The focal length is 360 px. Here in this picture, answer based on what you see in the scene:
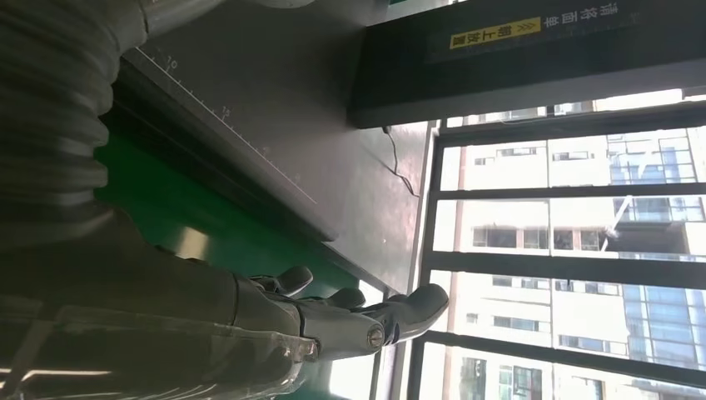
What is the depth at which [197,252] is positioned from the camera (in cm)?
30.0

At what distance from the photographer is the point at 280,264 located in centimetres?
39.0
